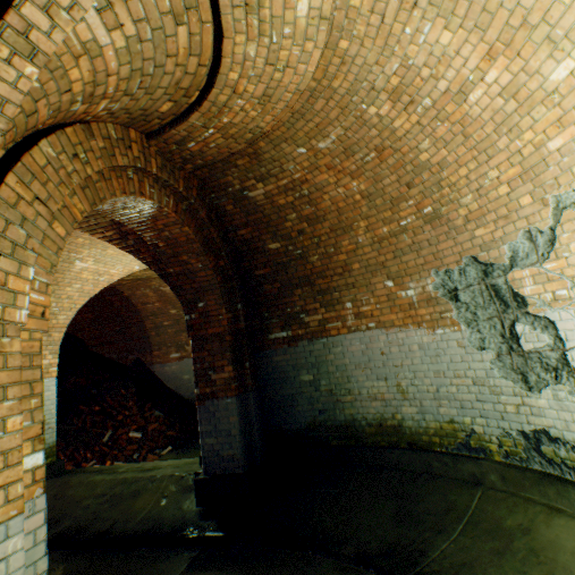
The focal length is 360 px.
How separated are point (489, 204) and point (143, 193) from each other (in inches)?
148

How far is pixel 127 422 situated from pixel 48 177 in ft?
31.1

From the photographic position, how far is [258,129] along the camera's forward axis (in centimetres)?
407

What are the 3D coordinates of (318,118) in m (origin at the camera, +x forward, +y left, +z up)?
(4.03, -0.35, 1.90)

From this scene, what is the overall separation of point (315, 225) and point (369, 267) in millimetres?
1009

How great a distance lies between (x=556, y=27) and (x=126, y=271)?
343 inches

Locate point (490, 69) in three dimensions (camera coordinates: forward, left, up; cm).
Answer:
(279, -161, 172)

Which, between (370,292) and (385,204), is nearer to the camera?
(385,204)

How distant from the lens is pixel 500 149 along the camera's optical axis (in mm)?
3256

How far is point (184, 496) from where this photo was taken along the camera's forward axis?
5.75m

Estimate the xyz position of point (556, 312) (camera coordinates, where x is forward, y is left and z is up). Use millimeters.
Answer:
(3288, -2492, -231)

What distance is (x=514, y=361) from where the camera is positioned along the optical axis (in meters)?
3.80

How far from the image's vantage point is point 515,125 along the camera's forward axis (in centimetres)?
299

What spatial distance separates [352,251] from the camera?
5.36 metres

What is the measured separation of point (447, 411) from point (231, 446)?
3120 mm

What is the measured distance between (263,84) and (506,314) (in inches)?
134

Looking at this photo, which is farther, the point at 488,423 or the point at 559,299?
the point at 488,423

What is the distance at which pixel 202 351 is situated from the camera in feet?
19.1

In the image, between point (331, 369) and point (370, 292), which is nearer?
point (370, 292)

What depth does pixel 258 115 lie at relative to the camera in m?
3.80

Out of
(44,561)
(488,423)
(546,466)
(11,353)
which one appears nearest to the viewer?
(11,353)

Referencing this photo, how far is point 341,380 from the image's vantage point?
5624mm

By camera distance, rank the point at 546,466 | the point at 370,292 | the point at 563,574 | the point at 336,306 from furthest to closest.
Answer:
1. the point at 336,306
2. the point at 370,292
3. the point at 546,466
4. the point at 563,574
